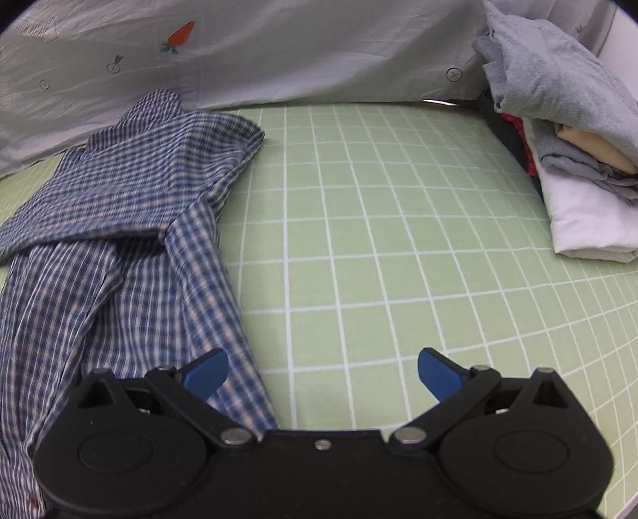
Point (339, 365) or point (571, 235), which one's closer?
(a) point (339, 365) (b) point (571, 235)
a
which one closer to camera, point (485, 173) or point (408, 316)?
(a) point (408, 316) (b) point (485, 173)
a
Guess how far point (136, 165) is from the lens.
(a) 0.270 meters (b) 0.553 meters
a
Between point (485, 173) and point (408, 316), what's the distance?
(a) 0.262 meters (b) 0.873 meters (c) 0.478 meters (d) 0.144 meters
a
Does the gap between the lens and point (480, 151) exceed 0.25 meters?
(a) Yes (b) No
a
